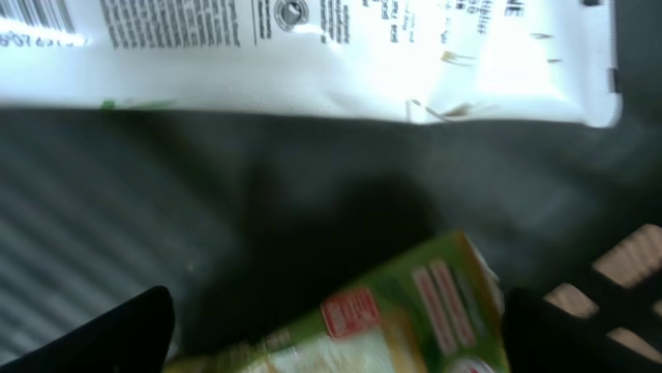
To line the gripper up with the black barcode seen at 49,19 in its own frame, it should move 6.2 centimetres left and 7.3 centimetres up.
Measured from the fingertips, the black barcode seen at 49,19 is 9.6 centimetres away.
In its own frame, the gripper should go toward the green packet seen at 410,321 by 2.3 centimetres right and 0.2 centimetres down.
